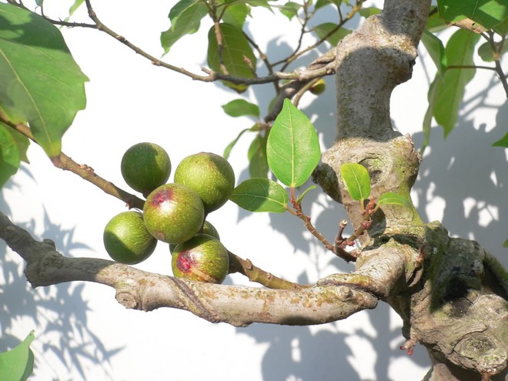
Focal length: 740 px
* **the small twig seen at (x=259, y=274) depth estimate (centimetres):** 28.0
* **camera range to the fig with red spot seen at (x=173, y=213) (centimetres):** 25.6
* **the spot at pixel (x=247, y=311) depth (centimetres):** 22.4
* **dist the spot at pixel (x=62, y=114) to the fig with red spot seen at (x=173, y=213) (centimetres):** 5.7
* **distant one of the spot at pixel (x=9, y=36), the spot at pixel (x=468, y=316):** spot at pixel (x=468, y=316)
